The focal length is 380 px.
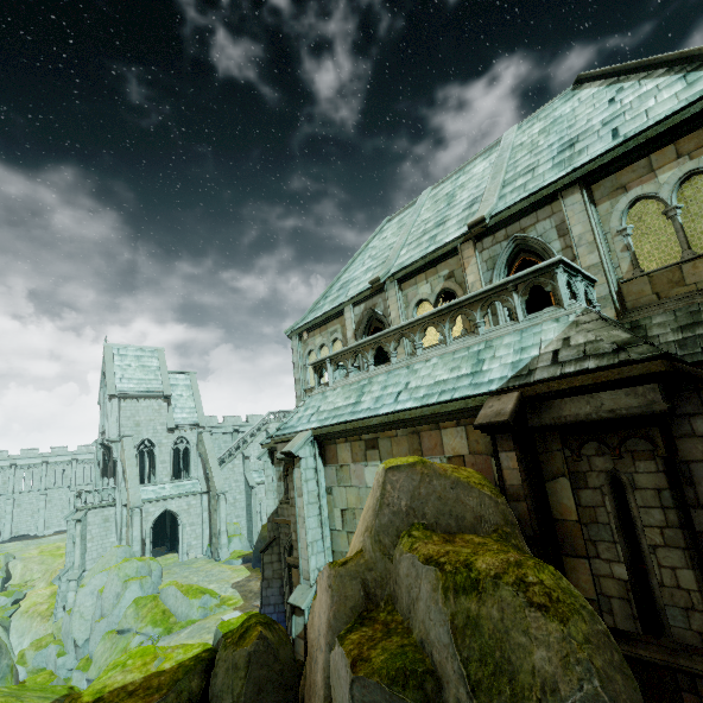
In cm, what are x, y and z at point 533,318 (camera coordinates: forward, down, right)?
(833, -70, 398)

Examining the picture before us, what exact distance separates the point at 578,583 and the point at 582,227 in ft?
26.8

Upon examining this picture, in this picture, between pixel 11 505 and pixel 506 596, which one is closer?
pixel 506 596

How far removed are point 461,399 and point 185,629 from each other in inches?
805

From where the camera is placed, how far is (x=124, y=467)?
32.7 m

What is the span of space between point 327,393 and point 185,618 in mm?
17516

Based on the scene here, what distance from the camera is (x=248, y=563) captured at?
31.1 m

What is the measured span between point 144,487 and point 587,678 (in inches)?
1534

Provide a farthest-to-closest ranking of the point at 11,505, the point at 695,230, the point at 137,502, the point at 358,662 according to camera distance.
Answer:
the point at 11,505 > the point at 137,502 > the point at 695,230 > the point at 358,662

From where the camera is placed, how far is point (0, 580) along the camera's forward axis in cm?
3941

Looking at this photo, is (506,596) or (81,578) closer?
(506,596)

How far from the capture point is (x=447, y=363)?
942 cm

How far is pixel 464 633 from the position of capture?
4138 millimetres

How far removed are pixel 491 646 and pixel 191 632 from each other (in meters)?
20.6

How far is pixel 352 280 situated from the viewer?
61.5 feet

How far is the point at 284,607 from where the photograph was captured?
16828mm

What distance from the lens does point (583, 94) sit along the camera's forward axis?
13251 millimetres

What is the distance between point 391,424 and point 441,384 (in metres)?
1.73

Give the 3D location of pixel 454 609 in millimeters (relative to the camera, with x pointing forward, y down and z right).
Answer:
(4322, 2994, 1188)

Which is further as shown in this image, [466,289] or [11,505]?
[11,505]

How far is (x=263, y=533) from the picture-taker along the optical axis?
99.6 ft

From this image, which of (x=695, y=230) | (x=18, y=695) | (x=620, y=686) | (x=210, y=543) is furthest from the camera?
(x=210, y=543)

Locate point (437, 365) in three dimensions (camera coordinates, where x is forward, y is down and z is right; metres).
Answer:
(9.68, 0.36, 2.19)
